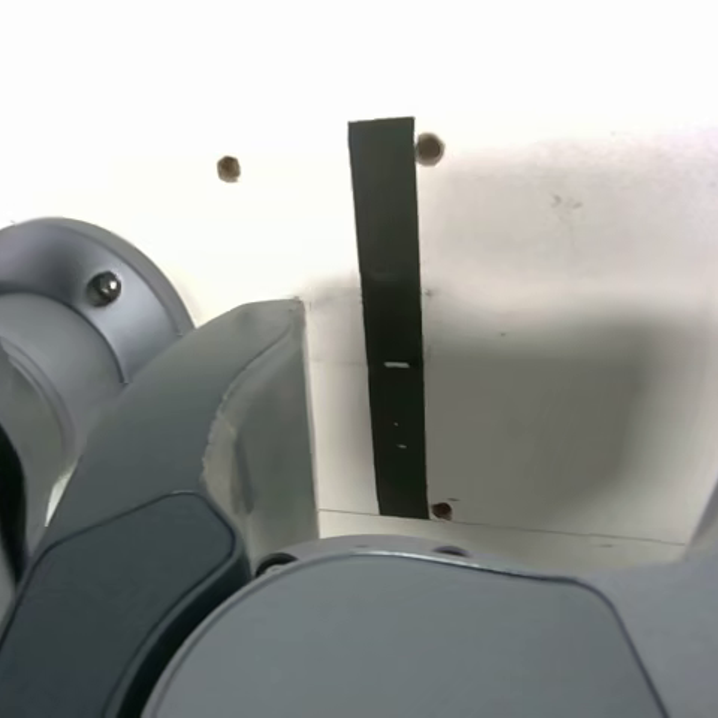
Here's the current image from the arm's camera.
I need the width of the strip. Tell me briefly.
Maybe 0.019 meters.
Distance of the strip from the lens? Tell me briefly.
About 0.199 meters.
